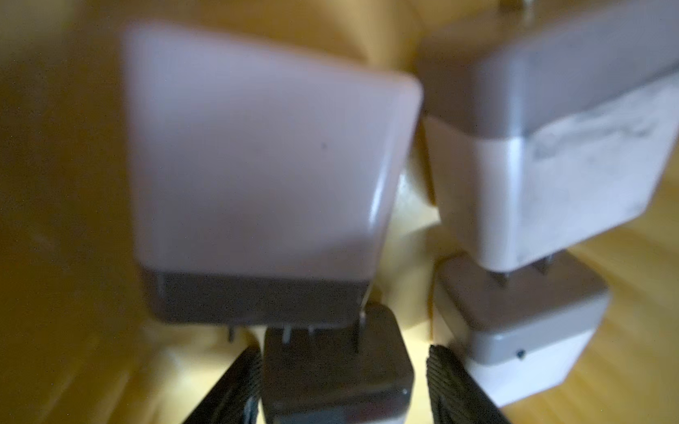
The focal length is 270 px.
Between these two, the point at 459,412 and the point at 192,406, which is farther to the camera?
the point at 192,406

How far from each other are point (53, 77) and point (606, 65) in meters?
0.100

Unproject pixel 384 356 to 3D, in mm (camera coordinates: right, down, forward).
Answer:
(13, 37, 77)

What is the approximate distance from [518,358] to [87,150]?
0.120 m

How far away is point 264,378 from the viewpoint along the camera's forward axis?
7.2 centimetres

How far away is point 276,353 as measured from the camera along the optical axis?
0.077 m

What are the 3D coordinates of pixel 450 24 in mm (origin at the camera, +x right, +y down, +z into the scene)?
(24, -38, 58)

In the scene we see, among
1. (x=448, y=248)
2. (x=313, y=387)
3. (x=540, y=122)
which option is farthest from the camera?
(x=448, y=248)

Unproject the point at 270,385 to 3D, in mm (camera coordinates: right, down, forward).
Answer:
(-18, 41, 71)

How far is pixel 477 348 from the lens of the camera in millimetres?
76

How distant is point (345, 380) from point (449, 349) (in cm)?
3.9

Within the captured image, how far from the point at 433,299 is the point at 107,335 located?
102 mm

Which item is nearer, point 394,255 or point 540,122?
point 540,122

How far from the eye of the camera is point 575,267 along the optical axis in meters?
0.082

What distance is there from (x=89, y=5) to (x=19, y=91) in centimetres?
2.1

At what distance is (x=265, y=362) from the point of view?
7.5 centimetres

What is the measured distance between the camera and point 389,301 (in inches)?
3.82

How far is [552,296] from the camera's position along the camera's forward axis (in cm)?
7.7

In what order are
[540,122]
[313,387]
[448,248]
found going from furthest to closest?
[448,248]
[313,387]
[540,122]

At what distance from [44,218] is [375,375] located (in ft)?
0.288

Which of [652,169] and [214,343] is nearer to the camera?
[652,169]

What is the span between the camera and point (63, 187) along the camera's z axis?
0.204ft

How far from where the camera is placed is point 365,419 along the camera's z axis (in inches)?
2.93
